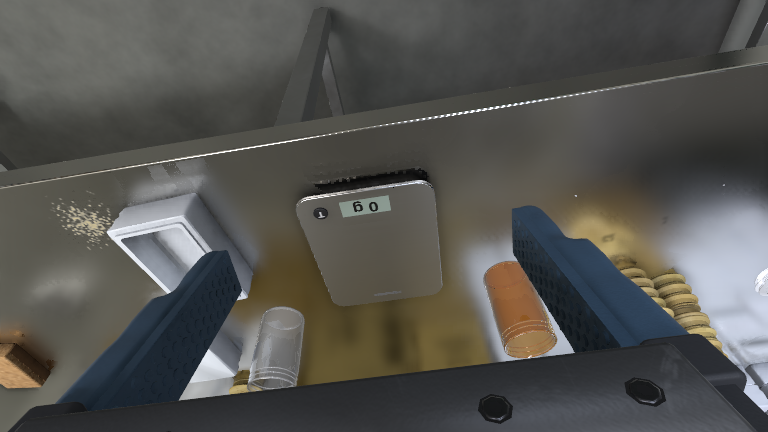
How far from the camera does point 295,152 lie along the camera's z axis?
1.405 ft

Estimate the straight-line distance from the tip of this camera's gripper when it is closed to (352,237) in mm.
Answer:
346

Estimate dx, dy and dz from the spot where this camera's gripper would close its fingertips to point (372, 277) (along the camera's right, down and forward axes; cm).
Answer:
(-1.1, 7.5, 40.0)

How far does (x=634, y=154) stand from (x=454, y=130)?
22.2cm

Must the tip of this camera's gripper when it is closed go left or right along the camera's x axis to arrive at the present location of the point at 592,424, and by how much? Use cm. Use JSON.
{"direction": "right", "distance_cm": 3.3}

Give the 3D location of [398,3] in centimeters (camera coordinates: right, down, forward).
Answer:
(3.9, -56.5, 101.6)

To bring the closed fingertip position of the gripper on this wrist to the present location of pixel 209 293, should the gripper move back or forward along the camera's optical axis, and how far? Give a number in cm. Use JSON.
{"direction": "back", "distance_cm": 1.8}

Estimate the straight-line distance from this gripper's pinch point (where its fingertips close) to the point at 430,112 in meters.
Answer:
0.297

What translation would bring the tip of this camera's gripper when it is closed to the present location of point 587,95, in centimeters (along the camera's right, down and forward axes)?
(21.8, -14.0, 24.7)

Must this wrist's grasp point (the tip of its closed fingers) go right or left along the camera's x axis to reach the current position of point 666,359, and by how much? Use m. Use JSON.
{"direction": "right", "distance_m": 0.048}

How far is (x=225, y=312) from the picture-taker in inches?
5.56

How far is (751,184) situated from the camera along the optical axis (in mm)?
492

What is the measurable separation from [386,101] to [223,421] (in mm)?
1204

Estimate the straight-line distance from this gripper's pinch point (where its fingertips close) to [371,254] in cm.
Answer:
37.0

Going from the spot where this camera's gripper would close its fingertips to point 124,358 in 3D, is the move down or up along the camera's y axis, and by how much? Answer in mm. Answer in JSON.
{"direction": "down", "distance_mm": 23}

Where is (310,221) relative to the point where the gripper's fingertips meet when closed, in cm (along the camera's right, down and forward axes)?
(-8.6, -0.7, 32.2)

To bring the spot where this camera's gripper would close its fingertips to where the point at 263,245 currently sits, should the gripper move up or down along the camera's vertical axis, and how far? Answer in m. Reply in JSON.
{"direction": "down", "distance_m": 0.026}

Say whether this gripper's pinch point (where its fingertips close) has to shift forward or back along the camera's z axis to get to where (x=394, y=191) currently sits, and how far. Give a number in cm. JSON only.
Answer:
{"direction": "forward", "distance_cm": 29.7}

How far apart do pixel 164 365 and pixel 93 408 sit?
0.067 feet

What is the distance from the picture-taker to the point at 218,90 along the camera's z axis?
115.0 centimetres
